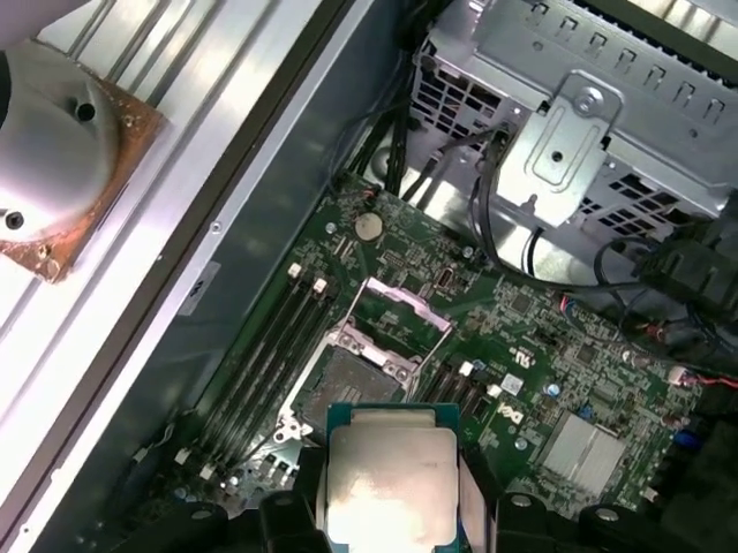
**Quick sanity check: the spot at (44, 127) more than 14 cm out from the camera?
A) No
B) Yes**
B) Yes

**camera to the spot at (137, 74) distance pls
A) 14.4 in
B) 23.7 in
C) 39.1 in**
A) 14.4 in

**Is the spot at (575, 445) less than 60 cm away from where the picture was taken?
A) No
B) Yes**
B) Yes

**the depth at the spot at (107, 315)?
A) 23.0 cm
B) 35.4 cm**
B) 35.4 cm

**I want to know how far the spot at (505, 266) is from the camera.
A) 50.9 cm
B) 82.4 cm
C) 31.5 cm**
C) 31.5 cm

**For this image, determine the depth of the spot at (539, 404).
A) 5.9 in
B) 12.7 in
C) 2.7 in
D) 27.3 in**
B) 12.7 in

